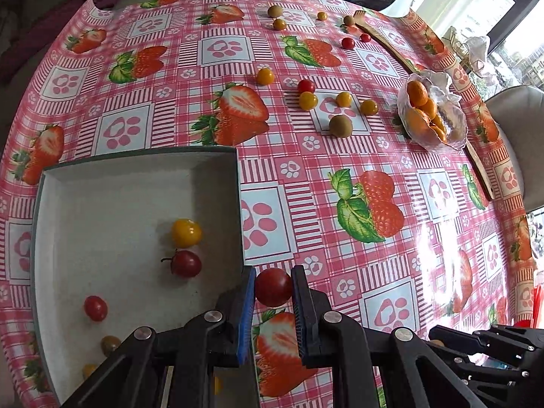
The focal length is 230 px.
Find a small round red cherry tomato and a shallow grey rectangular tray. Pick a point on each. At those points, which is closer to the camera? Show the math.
Small round red cherry tomato: at (273, 288), depth: about 11.2 cm
Shallow grey rectangular tray: at (236, 197), depth: about 18.6 cm
Comparison: 11.2 < 18.6
Closer: small round red cherry tomato
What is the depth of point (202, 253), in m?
0.19
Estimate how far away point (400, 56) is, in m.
0.33
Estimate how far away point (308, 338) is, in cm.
6.8
